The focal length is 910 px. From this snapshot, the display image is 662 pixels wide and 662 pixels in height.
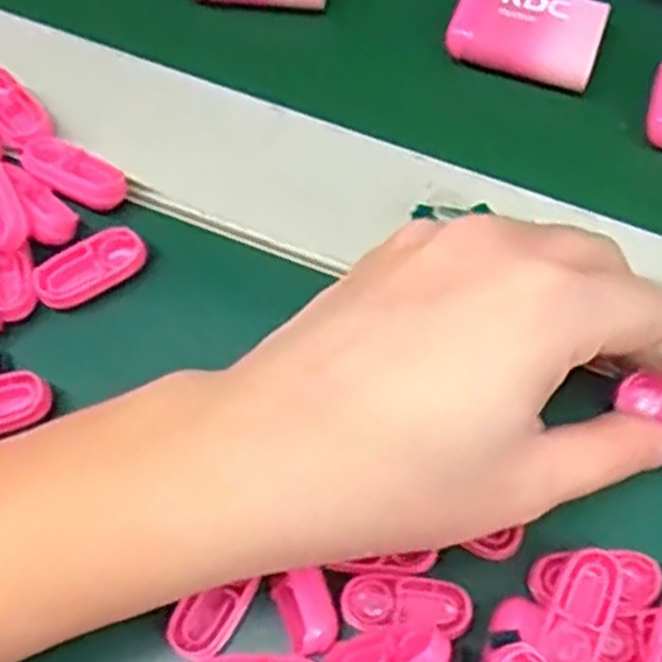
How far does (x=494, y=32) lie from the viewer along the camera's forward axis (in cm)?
31.2

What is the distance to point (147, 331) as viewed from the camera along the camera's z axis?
292 millimetres

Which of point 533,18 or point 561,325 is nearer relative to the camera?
point 561,325

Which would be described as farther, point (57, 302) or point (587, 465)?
point (57, 302)

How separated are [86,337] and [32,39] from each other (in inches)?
4.28

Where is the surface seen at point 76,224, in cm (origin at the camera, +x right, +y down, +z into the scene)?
(-7.8, -3.3, 28.8)

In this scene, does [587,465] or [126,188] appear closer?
[587,465]

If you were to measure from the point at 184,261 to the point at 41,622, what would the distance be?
12.9cm

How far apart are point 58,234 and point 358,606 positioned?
0.144 meters

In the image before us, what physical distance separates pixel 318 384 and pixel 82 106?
17.1 cm

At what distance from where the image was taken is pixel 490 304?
0.640 ft

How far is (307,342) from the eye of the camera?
0.211 metres

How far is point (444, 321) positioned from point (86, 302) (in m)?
0.130

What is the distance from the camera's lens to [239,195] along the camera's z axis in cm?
31.5

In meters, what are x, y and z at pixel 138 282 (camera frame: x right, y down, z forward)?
(-0.060, -0.015, 0.289)

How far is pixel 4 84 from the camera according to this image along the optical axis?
307 millimetres

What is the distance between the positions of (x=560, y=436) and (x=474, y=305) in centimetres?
4.6

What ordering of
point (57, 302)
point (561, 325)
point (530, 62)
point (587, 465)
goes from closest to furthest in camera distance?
point (561, 325) < point (587, 465) < point (57, 302) < point (530, 62)

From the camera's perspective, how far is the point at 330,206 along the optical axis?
307 millimetres

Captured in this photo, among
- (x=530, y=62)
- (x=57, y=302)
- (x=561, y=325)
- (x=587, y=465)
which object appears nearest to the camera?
(x=561, y=325)

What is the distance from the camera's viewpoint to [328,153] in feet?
1.008

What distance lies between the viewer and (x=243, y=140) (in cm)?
31.4

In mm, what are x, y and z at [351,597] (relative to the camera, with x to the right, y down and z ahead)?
(5, 71, 240)
